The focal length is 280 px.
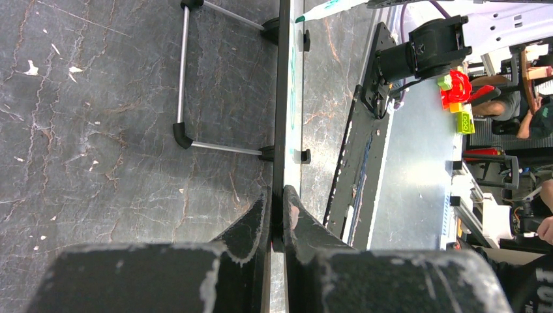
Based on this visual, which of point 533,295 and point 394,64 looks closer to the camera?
point 394,64

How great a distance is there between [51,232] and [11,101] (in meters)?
0.09

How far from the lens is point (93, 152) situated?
218mm

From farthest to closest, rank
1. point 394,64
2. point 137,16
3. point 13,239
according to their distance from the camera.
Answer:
point 394,64 → point 137,16 → point 13,239

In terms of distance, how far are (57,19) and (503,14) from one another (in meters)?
0.53

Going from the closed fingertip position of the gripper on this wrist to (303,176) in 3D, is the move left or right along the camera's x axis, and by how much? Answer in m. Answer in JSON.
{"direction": "right", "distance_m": 0.032}

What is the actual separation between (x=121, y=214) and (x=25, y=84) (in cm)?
11.4

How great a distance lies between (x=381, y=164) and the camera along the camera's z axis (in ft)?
1.73

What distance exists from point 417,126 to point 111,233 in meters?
0.66

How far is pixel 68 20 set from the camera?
0.702 feet

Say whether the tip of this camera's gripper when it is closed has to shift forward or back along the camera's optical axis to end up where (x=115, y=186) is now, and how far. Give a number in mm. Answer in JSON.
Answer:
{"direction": "forward", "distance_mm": 78}

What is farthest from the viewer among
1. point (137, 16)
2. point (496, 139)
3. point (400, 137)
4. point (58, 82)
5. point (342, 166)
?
point (496, 139)

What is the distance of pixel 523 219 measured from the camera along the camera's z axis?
92.7 cm

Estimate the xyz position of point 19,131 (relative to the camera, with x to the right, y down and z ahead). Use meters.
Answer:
(-0.179, -0.018, 0.190)

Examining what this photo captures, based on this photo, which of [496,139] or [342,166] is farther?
[496,139]

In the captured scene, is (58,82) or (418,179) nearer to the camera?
(58,82)

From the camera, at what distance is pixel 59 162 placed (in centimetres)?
20.4

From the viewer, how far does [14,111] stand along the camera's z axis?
189 millimetres

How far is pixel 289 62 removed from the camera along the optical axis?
14.6cm

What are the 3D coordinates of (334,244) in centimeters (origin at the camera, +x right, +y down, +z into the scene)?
(1.4, 2.4, 7.7)

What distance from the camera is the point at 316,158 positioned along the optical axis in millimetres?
405

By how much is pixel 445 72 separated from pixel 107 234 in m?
0.51

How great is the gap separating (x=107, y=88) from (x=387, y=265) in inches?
10.18

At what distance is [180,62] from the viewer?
274 millimetres

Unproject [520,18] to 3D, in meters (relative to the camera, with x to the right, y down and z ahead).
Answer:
(0.334, -0.194, 0.390)

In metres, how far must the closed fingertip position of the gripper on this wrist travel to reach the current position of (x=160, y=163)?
0.15

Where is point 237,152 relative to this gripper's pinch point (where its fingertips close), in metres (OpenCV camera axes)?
(-0.046, -0.023, 0.163)
